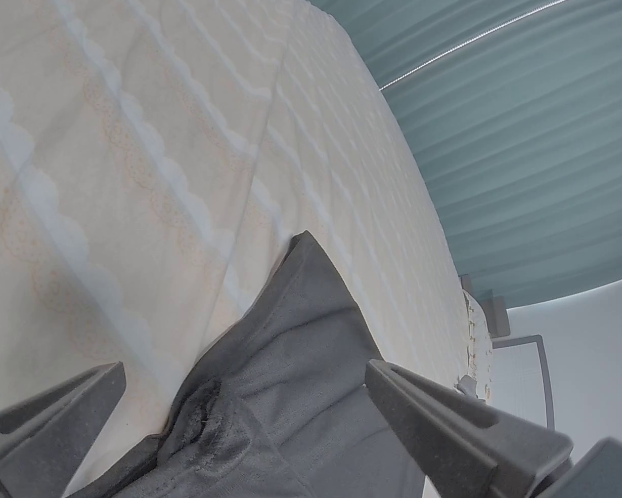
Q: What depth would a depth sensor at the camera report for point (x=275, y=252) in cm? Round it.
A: 22 cm.
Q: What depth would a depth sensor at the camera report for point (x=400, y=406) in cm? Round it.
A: 8 cm.
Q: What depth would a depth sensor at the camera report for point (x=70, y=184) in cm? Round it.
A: 9 cm.
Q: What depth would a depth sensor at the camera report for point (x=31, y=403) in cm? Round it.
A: 4 cm.
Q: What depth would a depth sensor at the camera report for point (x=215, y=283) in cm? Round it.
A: 16 cm.
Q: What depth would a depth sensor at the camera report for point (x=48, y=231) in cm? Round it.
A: 8 cm.
